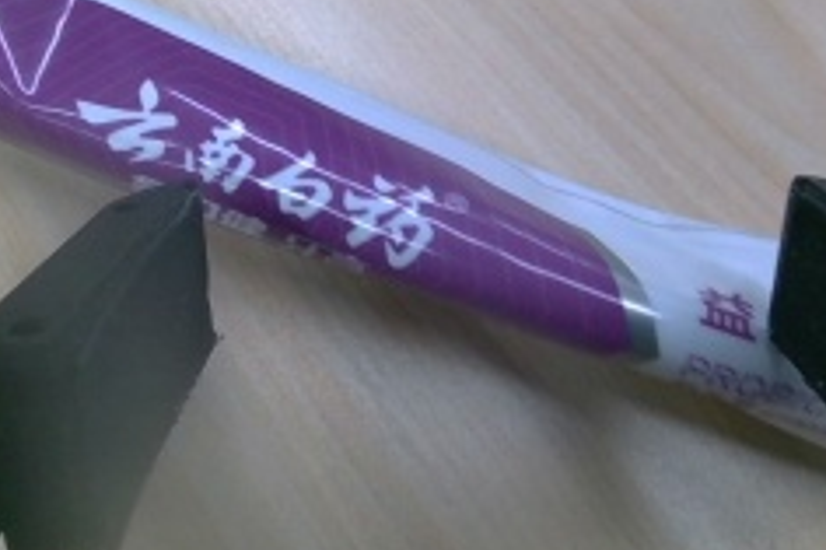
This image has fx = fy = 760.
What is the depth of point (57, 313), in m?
0.065
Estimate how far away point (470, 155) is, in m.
0.110
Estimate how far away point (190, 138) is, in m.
0.110
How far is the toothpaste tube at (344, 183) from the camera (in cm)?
11.4
